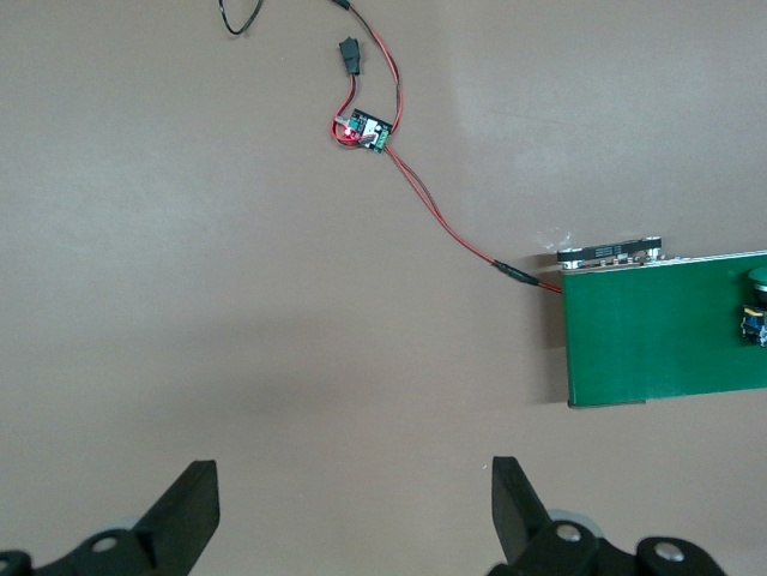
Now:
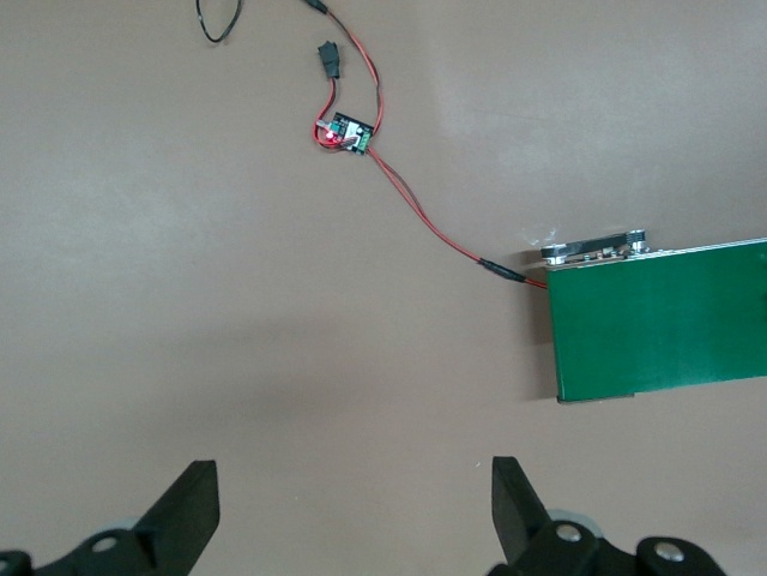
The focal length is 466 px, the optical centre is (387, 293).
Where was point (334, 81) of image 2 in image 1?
[354, 77]
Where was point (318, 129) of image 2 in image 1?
[336, 125]
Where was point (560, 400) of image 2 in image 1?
[570, 404]
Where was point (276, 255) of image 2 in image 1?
[289, 250]
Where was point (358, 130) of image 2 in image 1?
[377, 127]
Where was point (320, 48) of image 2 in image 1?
[341, 44]
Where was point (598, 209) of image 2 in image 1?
[614, 214]
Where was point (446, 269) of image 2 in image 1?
[460, 270]
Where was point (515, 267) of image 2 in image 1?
[530, 270]
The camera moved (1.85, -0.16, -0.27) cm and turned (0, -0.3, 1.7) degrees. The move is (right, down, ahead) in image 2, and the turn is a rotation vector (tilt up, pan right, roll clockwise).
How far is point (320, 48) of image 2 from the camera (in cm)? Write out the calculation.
Match in image 1: (341, 44)
Lens distortion: small
Without the rotation = (341, 44) rotated by (0, 0.3, -1.7) degrees = (336, 46)
Shift in x = 336 − 320 = 16 px
Pixels from centre = 336 − 387 = -51 px
Depth = (focal length × move right − pixels from centre × move ahead) ÷ shift = (466 × 1.85 − (-51) × (-0.27)) ÷ 16 = (862.1 − 13.77) ÷ 16 = 848.33 ÷ 16 = 53.0 cm
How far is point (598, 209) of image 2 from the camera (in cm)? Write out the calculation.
Match in image 1: (614, 214)
Lens distortion: small
Without the rotation = (614, 214) rotated by (0, 0.3, -1.7) degrees = (615, 207)
Shift in x = 615 − 598 = 17 px
Pixels from centre = 615 − 387 = 228 px
Depth = (focal length × move right − pixels from centre × move ahead) ÷ shift = (466 × 1.85 − 228 × (-0.27)) ÷ 17 = (862.1 − (-61.56)) ÷ 17 = 923.66 ÷ 17 = 54.3 cm
